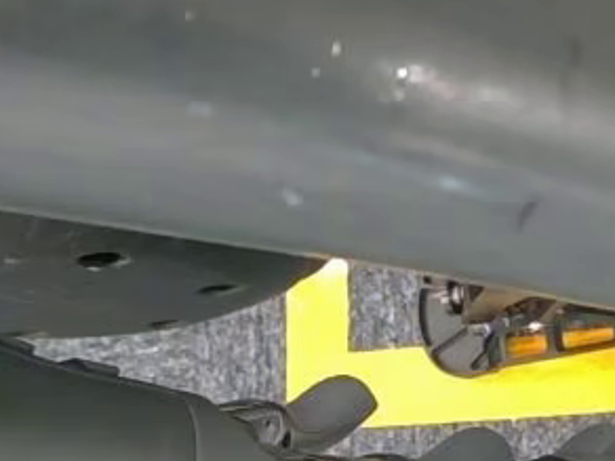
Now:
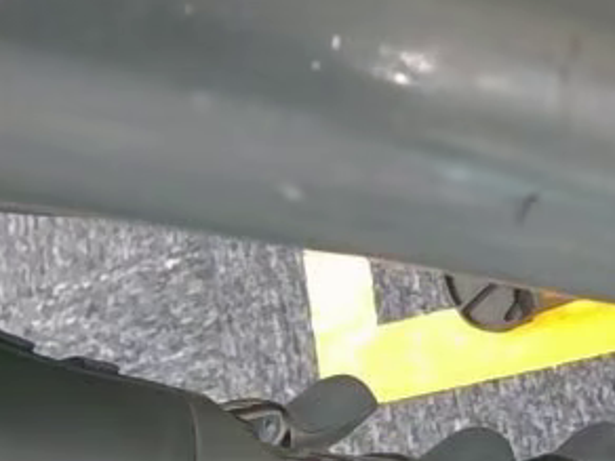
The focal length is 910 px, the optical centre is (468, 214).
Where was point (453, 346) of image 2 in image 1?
[420, 385]
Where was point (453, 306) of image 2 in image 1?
[423, 345]
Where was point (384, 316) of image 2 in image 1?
[356, 344]
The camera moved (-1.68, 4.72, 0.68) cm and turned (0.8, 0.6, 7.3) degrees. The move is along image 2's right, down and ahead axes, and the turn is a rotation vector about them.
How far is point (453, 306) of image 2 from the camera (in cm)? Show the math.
Same point in image 1: (423, 345)
Lens distortion: small
Without the rotation = (423, 345) rotated by (-0.8, -0.6, -7.3) degrees = (431, 363)
Shift in y = 363 - 306 = 57 px
Pixels from centre = 363 - 214 = 149 px
Depth = (focal length * move down - pixels from centre * move ahead) / shift = (910 * 4.72 - 149 * 0.68) / 57 = (4295.2 - 101.32) / 57 = 4193.88 / 57 = 73.6 cm
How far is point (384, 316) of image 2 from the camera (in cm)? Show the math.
Same point in image 1: (356, 344)
Lens distortion: small
Without the rotation = (356, 344) rotated by (-0.8, -0.6, -7.3) degrees = (364, 371)
Shift in y = 371 - 316 = 55 px
Pixels from centre = 371 - 214 = 157 px
Depth = (focal length * move down - pixels from centre * move ahead) / shift = (910 * 4.72 - 157 * 0.68) / 55 = (4295.2 - 106.76) / 55 = 4188.44 / 55 = 76.2 cm
